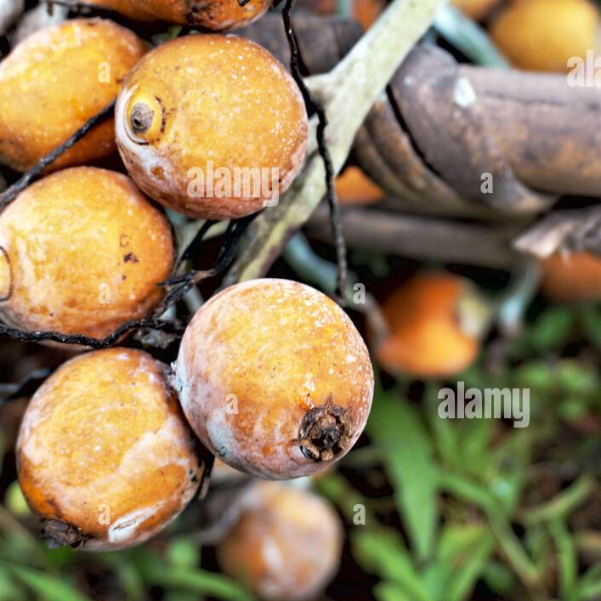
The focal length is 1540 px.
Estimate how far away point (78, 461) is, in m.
0.336
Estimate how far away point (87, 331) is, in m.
0.357
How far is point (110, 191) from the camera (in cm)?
35.7
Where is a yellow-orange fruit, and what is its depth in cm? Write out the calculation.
Location: (274, 377)
Opposite edges: (212, 297), (337, 457)
Size in the image = sqrt((337 - 212)^2 + (457 - 297)^2) = 203 px
True size: about 4.3 cm
Distance from the camera = focal length * true size / size in the image = 1540 * 4.3 / 203 = 32.6 cm
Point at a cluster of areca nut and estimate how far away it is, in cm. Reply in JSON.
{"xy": [167, 133], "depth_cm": 33.7}
